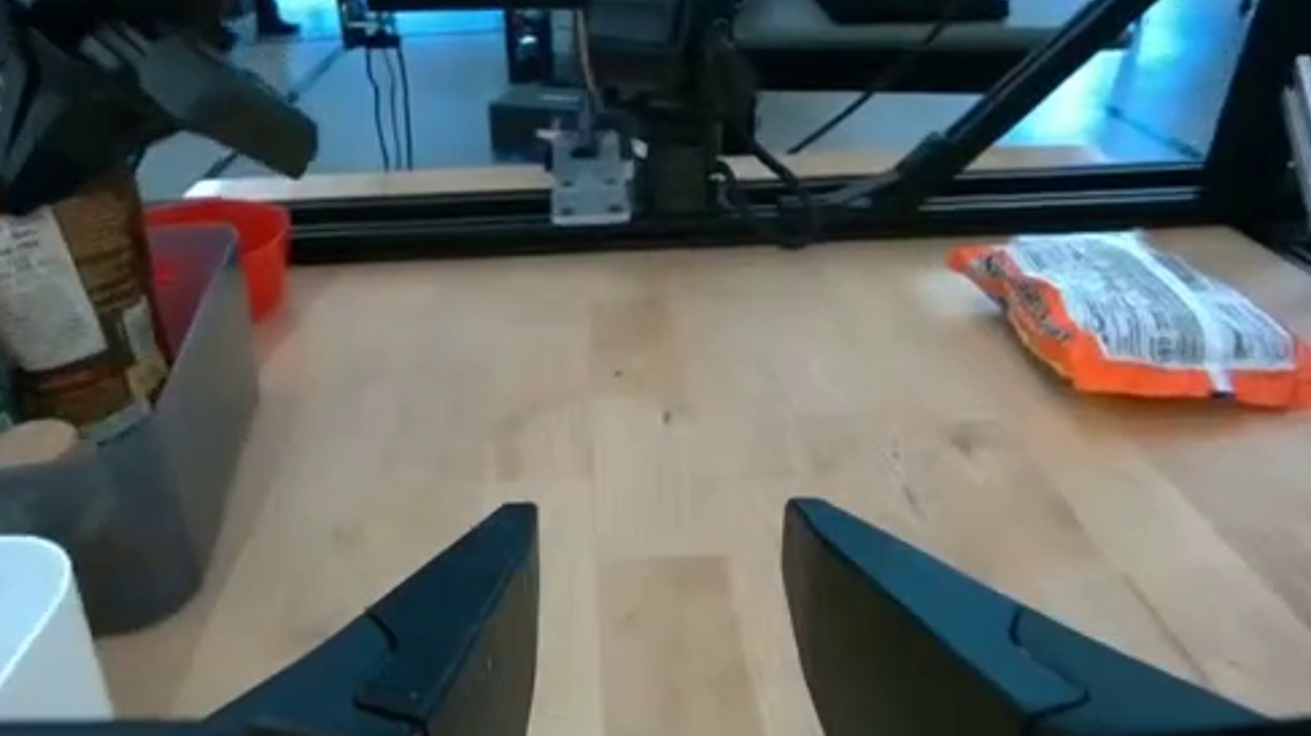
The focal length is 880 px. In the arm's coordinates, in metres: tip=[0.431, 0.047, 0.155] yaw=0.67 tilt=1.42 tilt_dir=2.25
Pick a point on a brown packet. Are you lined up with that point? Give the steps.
Brown packet: pixel (55, 262)
Going straight down, the gripper lands: below the image
Gap right in the image ≈ -0.222 m
Gap up in the image ≈ 0.237 m
Image right, in the arm's axes = (cos(yaw), sin(yaw)) = (cos(0.67), sin(0.67)) = (0.784, 0.621)
Image up, in the arm's axes = (-sin(yaw), cos(yaw)) = (-0.621, 0.784)
Move = gap right × image right + gap up × image up = -0.222 × (0.784, 0.621) + 0.237 × (-0.621, 0.784) = (-0.321, 0.048) m
Goal = tip + move = (0.431, 0.047) + (-0.321, 0.048) = (0.110, 0.095) m
Length of the move = √((-0.321)² + 0.048²) = 0.325 m
Lined up (within 0.02 m)? 0.325 ≥ 0.02, so no
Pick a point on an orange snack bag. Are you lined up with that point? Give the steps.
Orange snack bag: pixel (1134, 324)
Going straight down, the gripper lands: below the image
Gap right in the image ≈ 0.237 m
Gap up in the image ≈ 0.274 m
Image right, in the arm's axes = (cos(yaw), sin(yaw)) = (cos(0.67), sin(0.67)) = (0.784, 0.621)
Image up, in the arm's axes = (-sin(yaw), cos(yaw)) = (-0.621, 0.784)
Move = gap right × image right + gap up × image up = 0.237 × (0.784, 0.621) + 0.274 × (-0.621, 0.784) = (0.016, 0.362) m
Goal = tip + move = (0.431, 0.047) + (0.016, 0.362) = (0.447, 0.409) m
Length of the move = √(0.016² + 0.362²) = 0.362 m
Lined up (within 0.02 m)? 0.362 ≥ 0.02, so no
